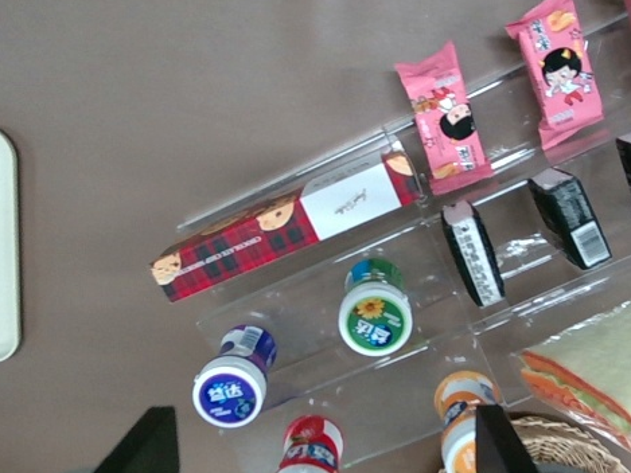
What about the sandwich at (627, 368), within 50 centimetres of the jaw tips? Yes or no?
yes
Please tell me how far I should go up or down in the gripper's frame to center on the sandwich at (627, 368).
down by 5.8 centimetres
